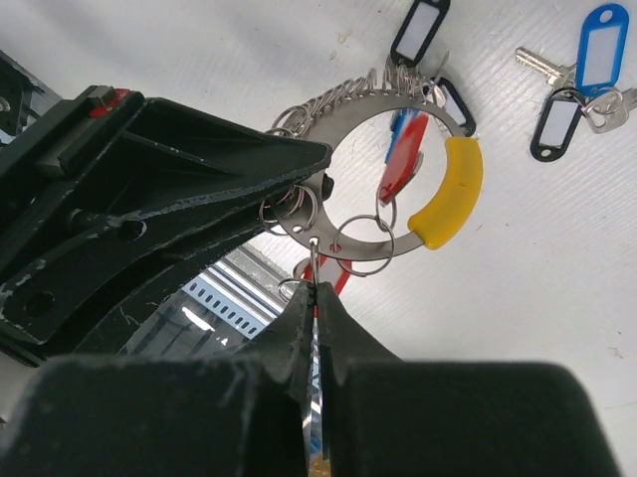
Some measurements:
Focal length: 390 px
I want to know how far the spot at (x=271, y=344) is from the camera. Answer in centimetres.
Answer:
8.4 centimetres
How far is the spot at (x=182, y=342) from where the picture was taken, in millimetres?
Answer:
513 millimetres
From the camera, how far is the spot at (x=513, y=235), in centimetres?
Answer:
30.2 centimetres
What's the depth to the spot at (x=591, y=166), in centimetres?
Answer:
25.8 centimetres
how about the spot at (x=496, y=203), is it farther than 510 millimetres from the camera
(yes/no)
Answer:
No
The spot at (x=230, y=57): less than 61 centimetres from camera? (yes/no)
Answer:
Yes
